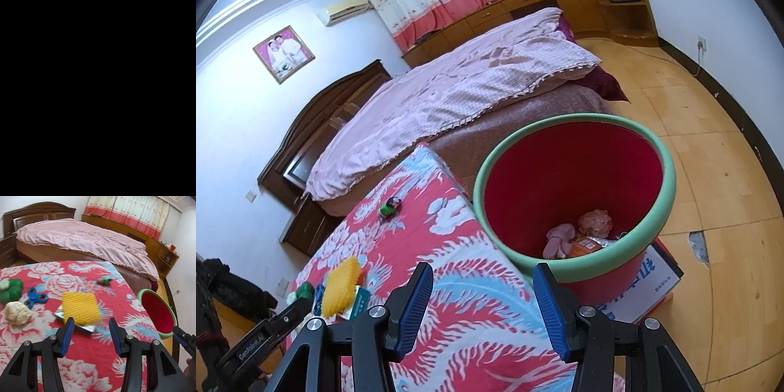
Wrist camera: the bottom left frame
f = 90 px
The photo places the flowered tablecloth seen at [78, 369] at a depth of 5.1 in.
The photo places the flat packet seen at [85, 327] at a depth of 6.8 in.
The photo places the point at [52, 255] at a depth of 30.7 in.
